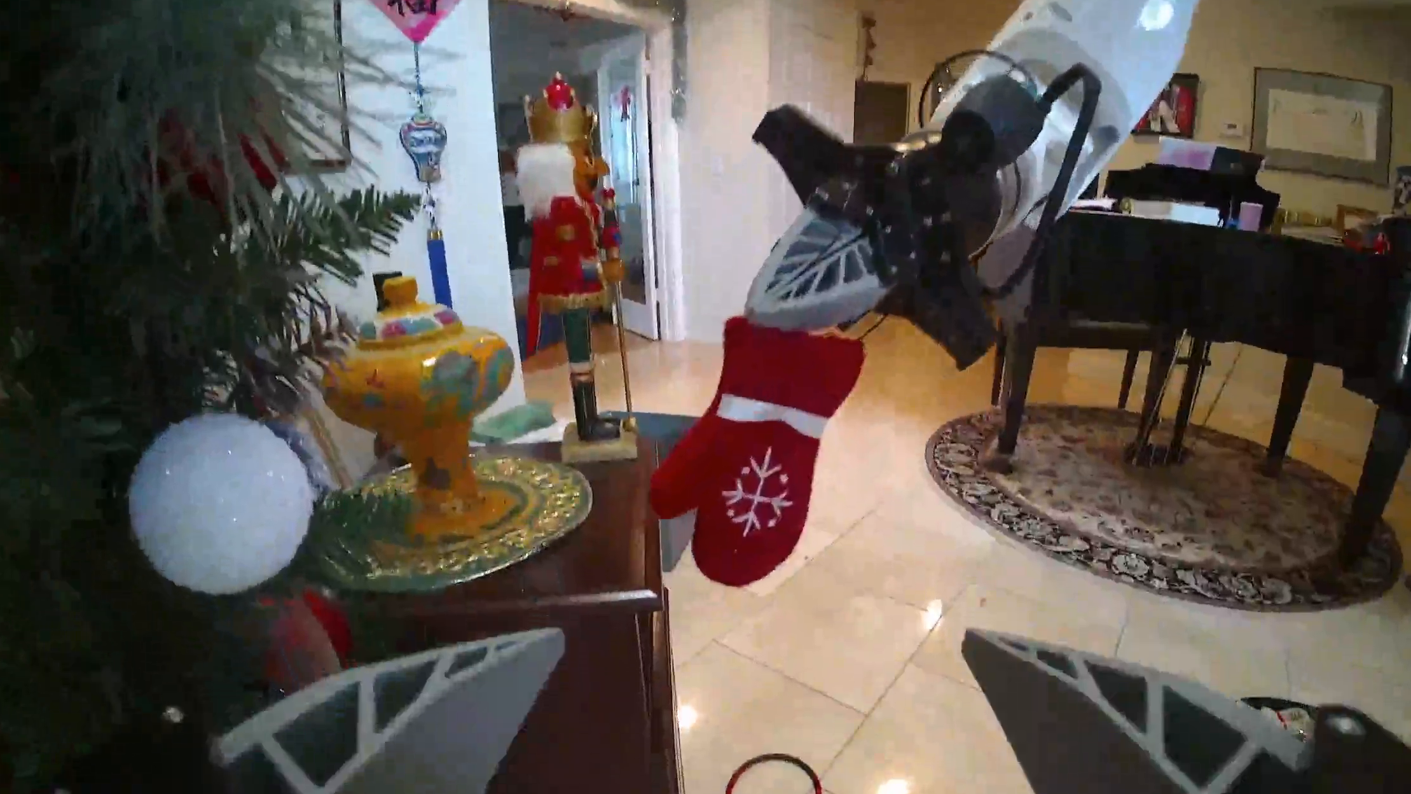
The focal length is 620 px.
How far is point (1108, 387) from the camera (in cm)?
329.2
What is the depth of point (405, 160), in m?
1.534
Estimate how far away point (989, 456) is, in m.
2.403
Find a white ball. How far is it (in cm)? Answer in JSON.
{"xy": [220, 501], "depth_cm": 19.1}
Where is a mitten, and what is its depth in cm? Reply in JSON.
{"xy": [747, 486], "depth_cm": 26.9}
